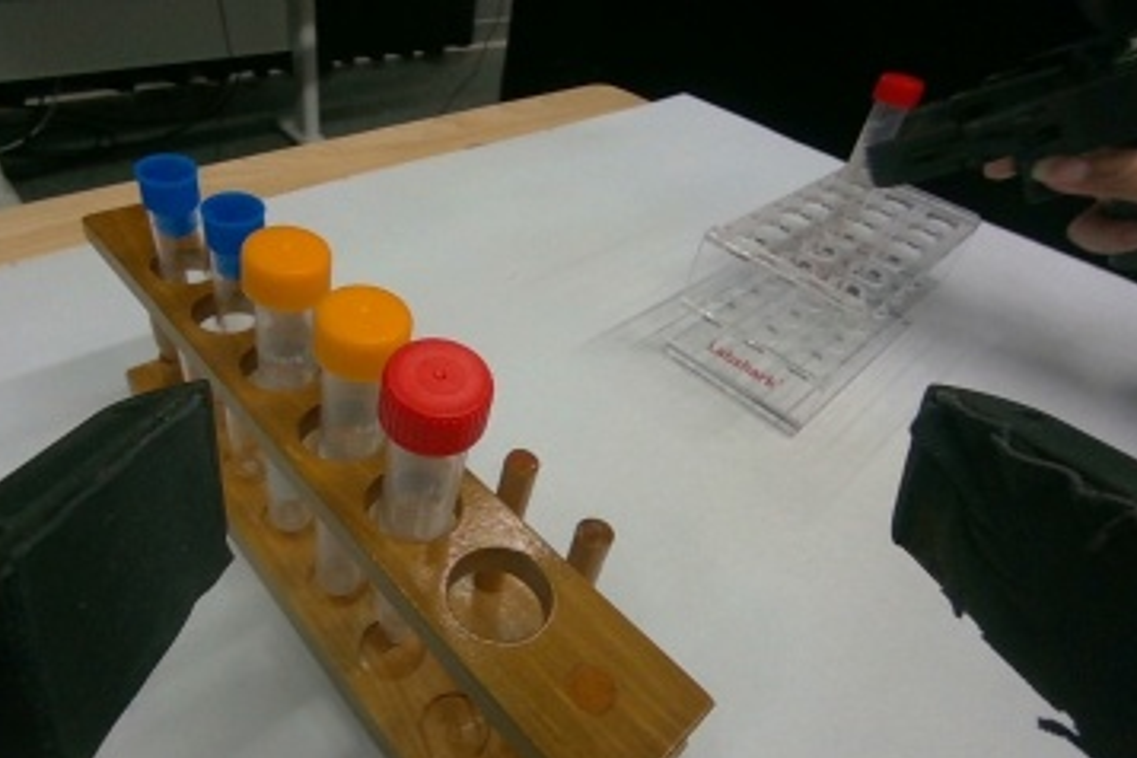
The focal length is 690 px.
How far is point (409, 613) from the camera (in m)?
0.146
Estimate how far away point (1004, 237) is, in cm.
53.0
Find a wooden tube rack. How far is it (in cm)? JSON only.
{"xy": [533, 679], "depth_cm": 13.5}
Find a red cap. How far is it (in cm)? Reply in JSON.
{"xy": [434, 377], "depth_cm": 12.6}
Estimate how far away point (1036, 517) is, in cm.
6.7
